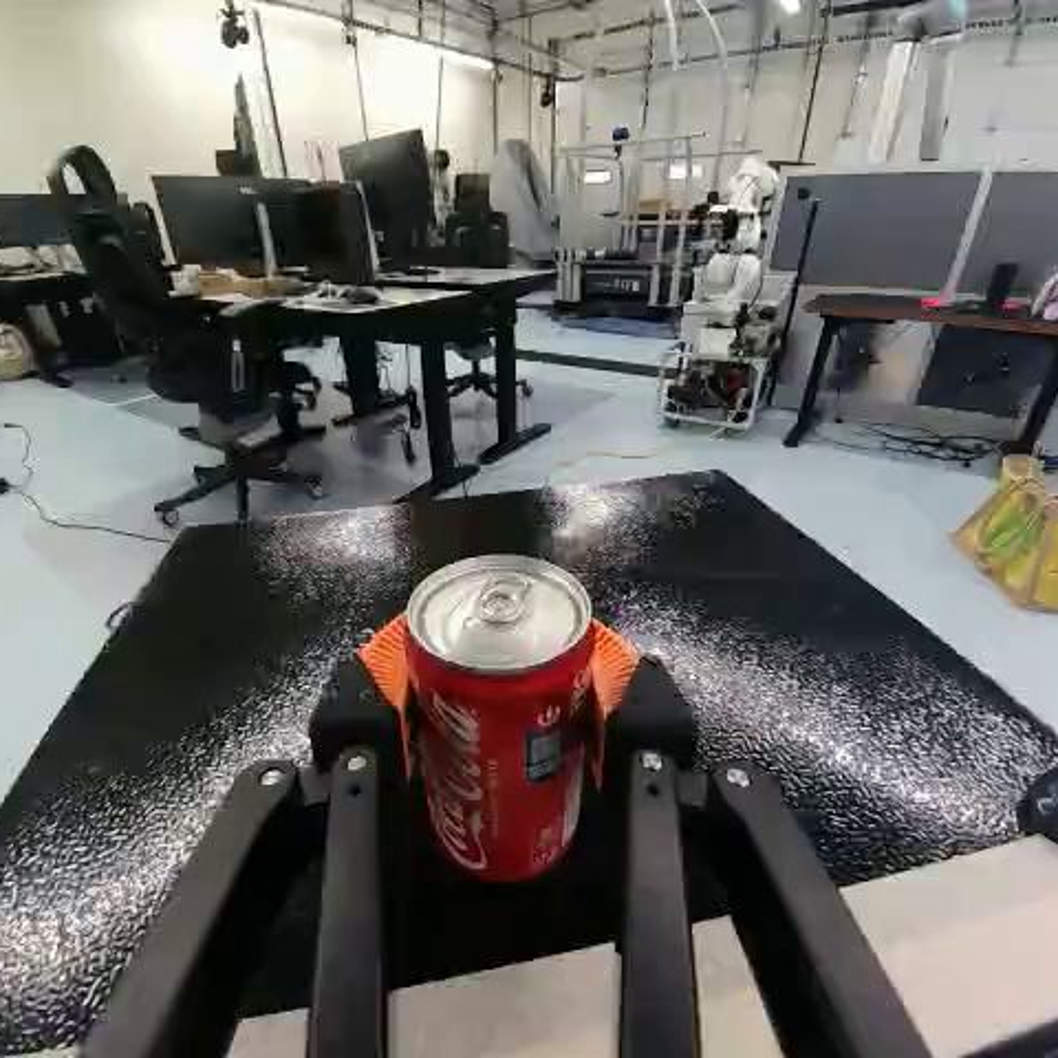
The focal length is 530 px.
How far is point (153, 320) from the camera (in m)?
1.639
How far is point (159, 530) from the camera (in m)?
2.037
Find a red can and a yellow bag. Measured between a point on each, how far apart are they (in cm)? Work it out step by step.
Red can: pixel (497, 622), depth ≈ 15.4 cm
Yellow bag: pixel (1037, 541), depth ≈ 150.4 cm
Gap across the image ≈ 155.6 cm
Depth gap = 150.4 − 15.4 = 135.0 cm
Distance = √(gap across the image² + depth gap²) = √(155.6² + 135.0²) = 206.0 cm
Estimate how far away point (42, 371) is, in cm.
409.6
